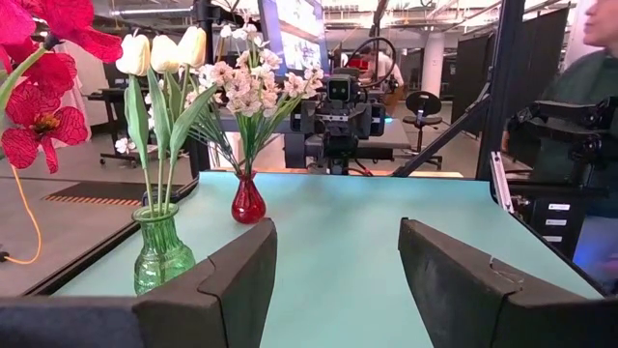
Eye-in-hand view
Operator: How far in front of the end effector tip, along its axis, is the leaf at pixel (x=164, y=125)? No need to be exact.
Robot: Approx. 0.27m.
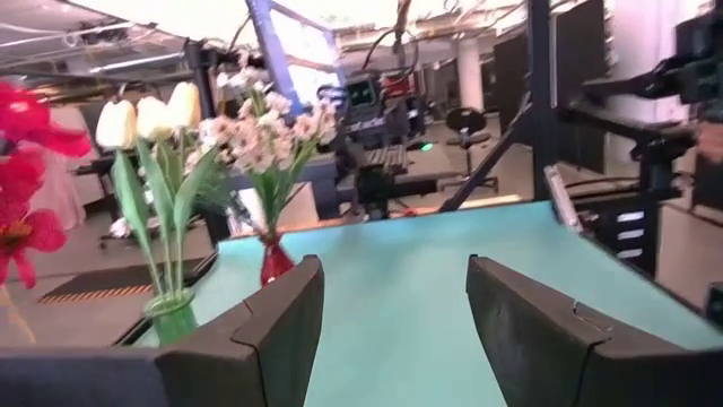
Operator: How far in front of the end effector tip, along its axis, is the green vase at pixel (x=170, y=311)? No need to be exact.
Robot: Approx. 0.19m.
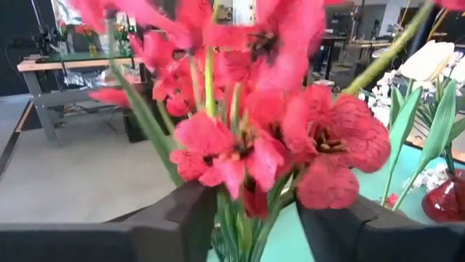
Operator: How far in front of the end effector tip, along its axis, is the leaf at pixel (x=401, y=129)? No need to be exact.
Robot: Approx. 0.17m.
